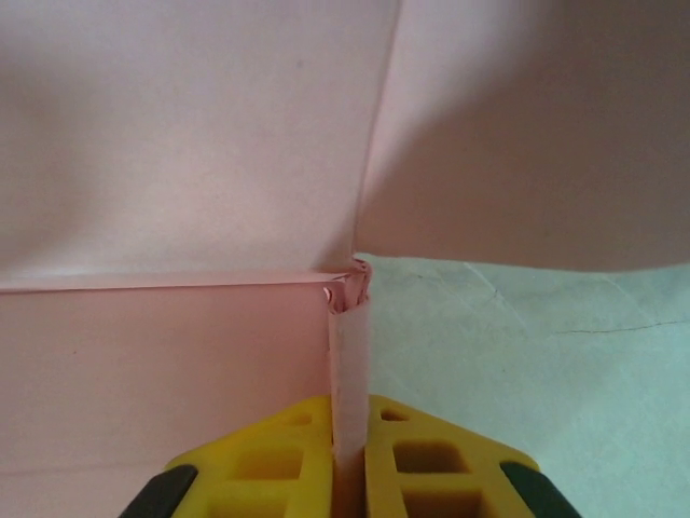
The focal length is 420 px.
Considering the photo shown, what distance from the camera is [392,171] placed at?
107mm

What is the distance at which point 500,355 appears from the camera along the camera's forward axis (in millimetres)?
112

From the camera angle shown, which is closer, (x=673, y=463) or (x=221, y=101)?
(x=221, y=101)

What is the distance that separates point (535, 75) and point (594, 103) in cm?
1.8

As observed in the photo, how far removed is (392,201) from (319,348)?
1.62 inches

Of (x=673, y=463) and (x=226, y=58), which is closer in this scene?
(x=226, y=58)

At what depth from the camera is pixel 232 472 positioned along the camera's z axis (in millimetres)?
66

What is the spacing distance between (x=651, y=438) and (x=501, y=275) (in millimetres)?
67

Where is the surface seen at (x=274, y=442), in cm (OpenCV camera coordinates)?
(-1.1, 3.1, 7.1)

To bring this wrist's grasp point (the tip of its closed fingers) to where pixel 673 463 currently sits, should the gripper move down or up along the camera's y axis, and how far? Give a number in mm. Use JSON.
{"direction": "down", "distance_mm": 23}

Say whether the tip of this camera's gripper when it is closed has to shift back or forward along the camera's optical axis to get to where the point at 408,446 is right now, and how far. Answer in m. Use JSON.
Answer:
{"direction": "back", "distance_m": 0.023}

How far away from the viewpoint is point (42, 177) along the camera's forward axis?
3.77 inches

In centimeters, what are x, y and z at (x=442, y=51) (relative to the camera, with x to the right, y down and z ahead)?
(2.6, -5.3, 10.6)

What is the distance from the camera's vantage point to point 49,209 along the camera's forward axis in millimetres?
96

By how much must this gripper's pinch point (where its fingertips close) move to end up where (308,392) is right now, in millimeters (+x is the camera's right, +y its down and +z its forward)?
(-9, -2, 13)

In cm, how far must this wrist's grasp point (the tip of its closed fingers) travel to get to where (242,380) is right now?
2.8

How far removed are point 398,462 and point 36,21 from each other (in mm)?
118

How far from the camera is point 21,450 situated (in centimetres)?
9.8

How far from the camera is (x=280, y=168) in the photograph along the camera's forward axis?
103 millimetres

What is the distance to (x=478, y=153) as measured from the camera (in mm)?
109

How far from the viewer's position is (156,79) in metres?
0.098

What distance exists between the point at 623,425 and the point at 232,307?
113mm

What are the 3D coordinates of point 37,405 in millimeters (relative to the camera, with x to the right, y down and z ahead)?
(-71, 34, 98)

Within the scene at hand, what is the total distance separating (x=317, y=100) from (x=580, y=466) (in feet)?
0.400
